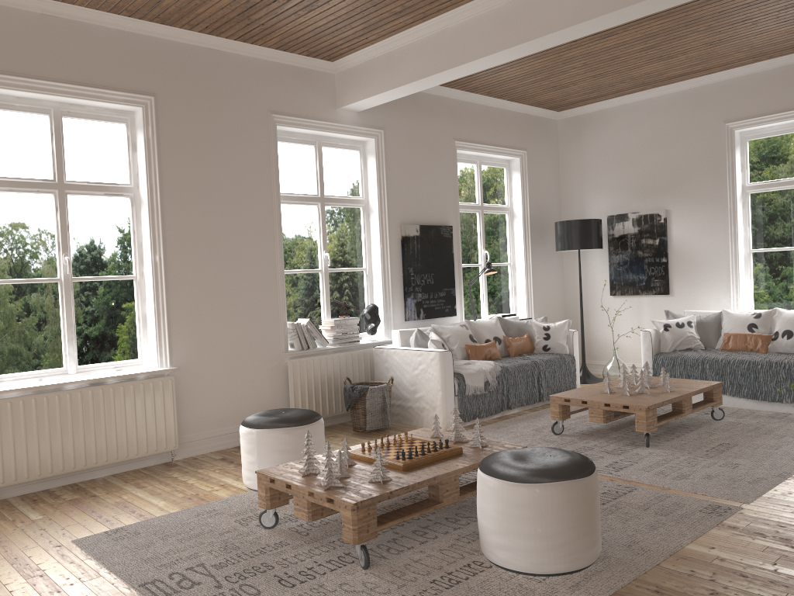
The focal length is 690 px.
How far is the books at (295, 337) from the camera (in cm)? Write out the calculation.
Opposite edges: (292, 322), (295, 350)
True span ≈ 24.0 cm
Apparent span = √((295 - 292)² + (350 - 322)²) = 28 px
Depth = focal length × true span / apparent span = 690 × 24.0 / 28 = 591.4 cm
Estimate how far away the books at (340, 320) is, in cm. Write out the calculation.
Opposite edges: (322, 320), (359, 319)
True span ≈ 32.5 cm
Apparent span = √((359 - 322)² + (320 - 319)²) = 37 px
Depth = focal length × true span / apparent span = 690 × 32.5 / 37 = 606.1 cm
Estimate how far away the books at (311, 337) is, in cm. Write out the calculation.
Opposite edges: (306, 323), (314, 348)
True span ≈ 22.0 cm
Apparent span = √((314 - 306)² + (348 - 323)²) = 26 px
Depth = focal length × true span / apparent span = 690 × 22.0 / 26 = 583.8 cm
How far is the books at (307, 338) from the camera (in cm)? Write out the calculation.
Opposite edges: (303, 324), (312, 348)
True span ≈ 21.6 cm
Apparent span = √((312 - 303)² + (348 - 324)²) = 26 px
Depth = focal length × true span / apparent span = 690 × 21.6 / 26 = 573.2 cm
